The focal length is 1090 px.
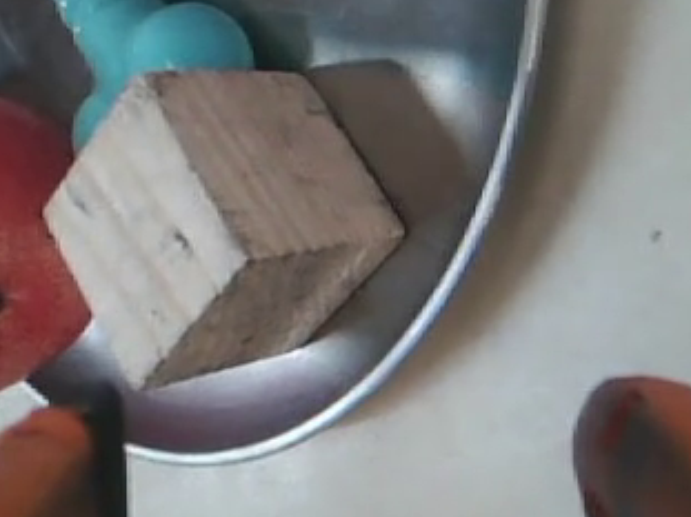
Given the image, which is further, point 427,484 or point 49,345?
point 49,345

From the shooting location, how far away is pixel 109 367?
0.327m

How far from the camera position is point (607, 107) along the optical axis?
21.3cm

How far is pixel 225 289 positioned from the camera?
218mm

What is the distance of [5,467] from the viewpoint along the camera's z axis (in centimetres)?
9.7

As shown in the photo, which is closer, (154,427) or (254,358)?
(254,358)

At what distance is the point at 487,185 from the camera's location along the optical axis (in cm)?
21.3

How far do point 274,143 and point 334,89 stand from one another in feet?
0.092

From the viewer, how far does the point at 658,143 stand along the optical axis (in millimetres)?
206

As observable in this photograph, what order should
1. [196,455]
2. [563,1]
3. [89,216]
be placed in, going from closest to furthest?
[563,1], [89,216], [196,455]

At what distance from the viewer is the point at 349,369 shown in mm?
256

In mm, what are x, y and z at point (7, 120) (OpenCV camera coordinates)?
(-86, -35, 282)

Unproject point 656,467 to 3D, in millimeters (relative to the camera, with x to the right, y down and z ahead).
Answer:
(30, 20, 108)

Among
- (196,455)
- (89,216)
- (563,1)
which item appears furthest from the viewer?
(196,455)

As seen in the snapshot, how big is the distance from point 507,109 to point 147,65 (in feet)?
0.310

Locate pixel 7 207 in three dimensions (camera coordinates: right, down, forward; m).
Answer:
(-0.081, -0.013, 0.267)

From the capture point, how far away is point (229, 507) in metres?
0.304

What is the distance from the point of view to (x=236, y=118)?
23.7 centimetres

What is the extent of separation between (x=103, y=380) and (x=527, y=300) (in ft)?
0.477

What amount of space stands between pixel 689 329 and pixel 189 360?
4.16 inches

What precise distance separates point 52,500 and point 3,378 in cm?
21.0

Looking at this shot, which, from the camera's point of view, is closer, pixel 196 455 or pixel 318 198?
pixel 318 198

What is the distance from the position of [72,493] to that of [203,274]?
4.77 inches
